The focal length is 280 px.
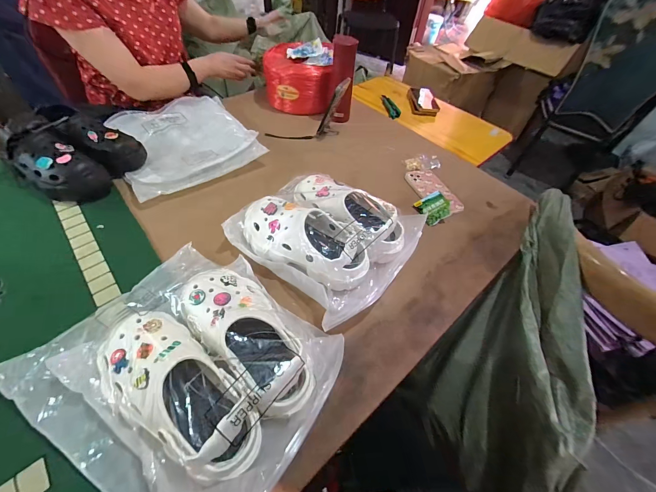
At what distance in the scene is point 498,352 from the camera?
1.886 ft

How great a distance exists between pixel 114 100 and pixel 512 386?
1287 mm

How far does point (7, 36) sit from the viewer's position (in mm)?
1051

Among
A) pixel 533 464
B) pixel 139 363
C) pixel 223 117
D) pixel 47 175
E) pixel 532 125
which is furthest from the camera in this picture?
pixel 532 125

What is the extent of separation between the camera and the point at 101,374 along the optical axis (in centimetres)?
36.0

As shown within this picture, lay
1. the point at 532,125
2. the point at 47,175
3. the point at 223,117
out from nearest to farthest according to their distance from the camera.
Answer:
1. the point at 47,175
2. the point at 223,117
3. the point at 532,125

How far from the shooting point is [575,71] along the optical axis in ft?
4.27

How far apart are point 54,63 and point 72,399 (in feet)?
3.21

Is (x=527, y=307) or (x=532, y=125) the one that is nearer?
(x=527, y=307)

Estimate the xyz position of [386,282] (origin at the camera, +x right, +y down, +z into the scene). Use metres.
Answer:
(0.101, 0.064, 0.480)

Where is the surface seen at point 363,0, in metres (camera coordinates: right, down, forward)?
(0.270, -1.858, 2.110)

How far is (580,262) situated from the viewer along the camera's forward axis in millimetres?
523

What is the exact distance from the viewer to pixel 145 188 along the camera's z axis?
0.62 metres

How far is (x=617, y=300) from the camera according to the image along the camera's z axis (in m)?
0.54

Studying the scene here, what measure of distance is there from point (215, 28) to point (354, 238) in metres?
1.13

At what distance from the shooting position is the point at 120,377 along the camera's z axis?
349mm

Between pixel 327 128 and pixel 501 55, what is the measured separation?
4.544 feet

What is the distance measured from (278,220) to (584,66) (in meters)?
1.49

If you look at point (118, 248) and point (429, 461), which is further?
point (429, 461)

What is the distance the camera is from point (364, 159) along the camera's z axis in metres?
0.75

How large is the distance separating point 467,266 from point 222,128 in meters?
0.72

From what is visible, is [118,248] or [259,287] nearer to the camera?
[259,287]

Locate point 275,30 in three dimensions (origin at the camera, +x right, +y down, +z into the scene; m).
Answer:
(-0.198, -0.806, 1.042)
